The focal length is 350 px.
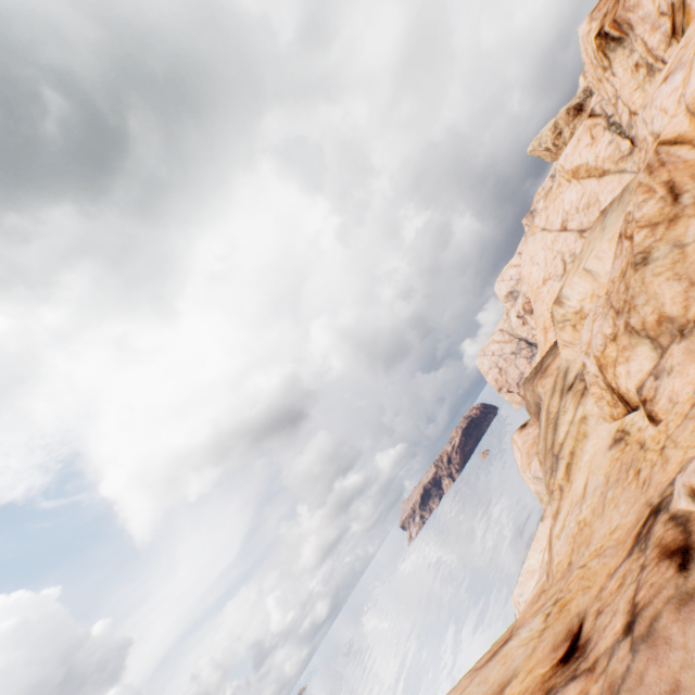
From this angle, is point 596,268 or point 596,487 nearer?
point 596,487

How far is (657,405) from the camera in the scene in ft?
22.4

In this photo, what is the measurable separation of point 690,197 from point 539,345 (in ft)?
59.7

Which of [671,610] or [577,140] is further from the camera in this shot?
[577,140]

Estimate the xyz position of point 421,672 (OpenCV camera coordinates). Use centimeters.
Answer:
(1658, 7248, 7744)

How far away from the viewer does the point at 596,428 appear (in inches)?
394

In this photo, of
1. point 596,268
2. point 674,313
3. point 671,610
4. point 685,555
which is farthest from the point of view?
point 596,268

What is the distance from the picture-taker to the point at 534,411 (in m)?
16.5

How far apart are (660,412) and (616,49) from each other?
12.5 meters

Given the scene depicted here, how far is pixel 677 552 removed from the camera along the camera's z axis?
3.83 meters

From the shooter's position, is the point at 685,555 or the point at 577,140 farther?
the point at 577,140

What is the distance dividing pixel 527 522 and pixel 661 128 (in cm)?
8427

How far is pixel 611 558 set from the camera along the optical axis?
5246 millimetres

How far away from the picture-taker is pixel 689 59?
282 inches

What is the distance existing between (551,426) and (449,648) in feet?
279

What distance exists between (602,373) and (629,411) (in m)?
1.12

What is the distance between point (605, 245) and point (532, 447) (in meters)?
22.6

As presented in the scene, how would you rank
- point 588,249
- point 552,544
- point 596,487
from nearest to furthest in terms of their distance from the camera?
point 596,487 < point 552,544 < point 588,249

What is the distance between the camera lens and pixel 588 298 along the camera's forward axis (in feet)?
35.0

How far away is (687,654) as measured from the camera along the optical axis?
114 inches

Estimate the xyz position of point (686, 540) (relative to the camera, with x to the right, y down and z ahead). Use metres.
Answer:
(3.77, 2.14, 3.86)

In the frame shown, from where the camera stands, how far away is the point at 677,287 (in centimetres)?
689

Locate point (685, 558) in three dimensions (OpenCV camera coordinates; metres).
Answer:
(3.58, 2.23, 3.67)
